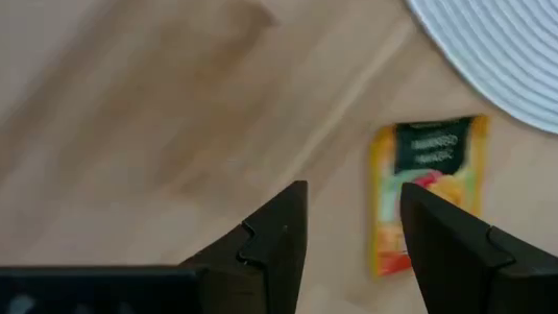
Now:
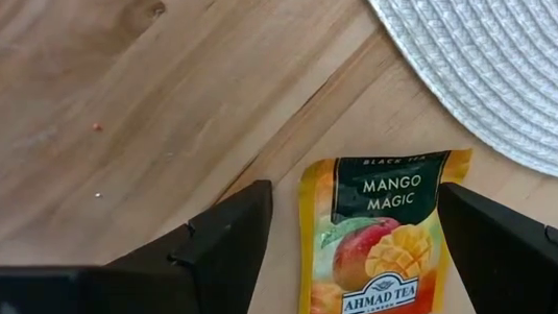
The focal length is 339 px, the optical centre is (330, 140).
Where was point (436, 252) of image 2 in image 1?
[470, 197]
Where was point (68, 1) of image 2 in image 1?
[217, 23]
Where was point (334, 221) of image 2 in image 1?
[395, 173]
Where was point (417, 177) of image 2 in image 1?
[454, 137]
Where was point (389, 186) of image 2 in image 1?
[435, 144]
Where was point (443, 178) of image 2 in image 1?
[471, 138]
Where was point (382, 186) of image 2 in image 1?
[429, 144]
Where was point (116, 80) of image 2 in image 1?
[245, 76]
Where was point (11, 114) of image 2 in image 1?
[179, 104]
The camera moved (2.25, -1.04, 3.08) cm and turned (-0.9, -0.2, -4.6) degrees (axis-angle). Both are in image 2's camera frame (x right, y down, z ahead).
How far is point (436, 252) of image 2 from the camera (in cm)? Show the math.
Match in image 1: (470, 197)
Lens distortion: small
Without the rotation = (470, 197) rotated by (0.9, 0.2, 4.6) degrees = (466, 203)
Shift in y = 203 - 252 = -49 px
Pixels from centre = 203 - 140 = 63 px
Depth = (focal length * move down - pixels from centre * move ahead) / shift = (339 * (-1.04) - 63 * 3.08) / (-49) = (-352.56 - 194.04) / (-49) = -546.6 / (-49) = 11.2 cm
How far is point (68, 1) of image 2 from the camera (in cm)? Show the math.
Match in image 1: (217, 23)
Lens distortion: small
Without the rotation = (217, 23) rotated by (0.9, 0.2, 4.6) degrees = (228, 8)
Shift in x = 228 - 68 = 160 px
Pixels from centre = 228 - 330 = -102 px
Depth = (focal length * move right - pixels from centre * move ahead) / shift = (339 * 2.25 - (-102) * 3.08) / 160 = (762.75 - (-314.16)) / 160 = 1076.91 / 160 = 6.7 cm
